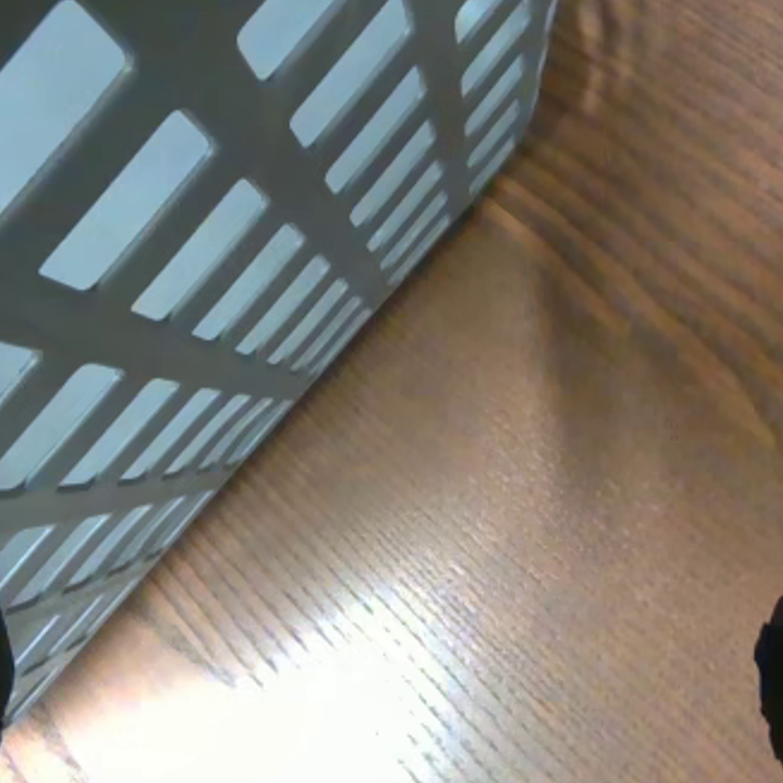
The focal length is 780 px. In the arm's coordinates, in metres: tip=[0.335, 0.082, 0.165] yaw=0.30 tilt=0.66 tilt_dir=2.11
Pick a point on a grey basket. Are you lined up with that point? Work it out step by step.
Grey basket: pixel (17, 247)
Going straight down, the gripper lands at: (465, 561)
Error right in the image ≈ -0.034 m
Error up in the image ≈ 0.044 m
Image right, in the arm's axes = (cos(yaw), sin(yaw)) = (cos(0.30), sin(0.30)) = (0.955, 0.296)
Image up, in the arm's axes = (-sin(yaw), cos(yaw)) = (-0.296, 0.955)
Move = error right × image right + error up × image up = -0.034 × (0.955, 0.296) + 0.044 × (-0.296, 0.955) = (-0.045, 0.032) m
Target = tip + move = (0.335, 0.082) + (-0.045, 0.032) = (0.290, 0.114) m
Distance to move = √((-0.045)² + 0.032²) = 0.055 m
Lined up (within 0.02 m)? 0.055 ≥ 0.02, so no
